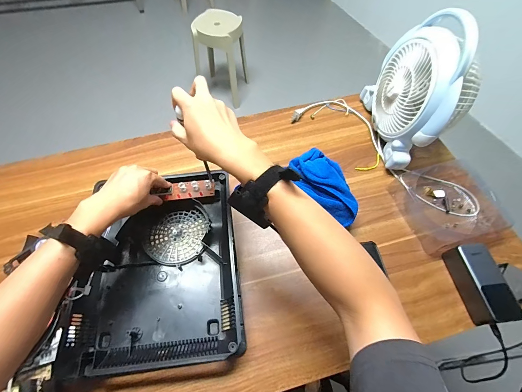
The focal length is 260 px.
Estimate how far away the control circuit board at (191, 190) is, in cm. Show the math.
Edges: (163, 194), (215, 189)
Physical size ≈ 10.4 cm
Size in the image = √((215 − 163)² + (194 − 189)²) = 52 px
Distance = focal length × physical size ÷ size in the image = 260 × 10.4 ÷ 52 = 52.0 cm
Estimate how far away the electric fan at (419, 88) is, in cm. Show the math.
Edges: (373, 126), (478, 32)
Physical size ≈ 30.1 cm
Size in the image = √((478 − 373)² + (126 − 32)²) = 141 px
Distance = focal length × physical size ÷ size in the image = 260 × 30.1 ÷ 141 = 55.5 cm
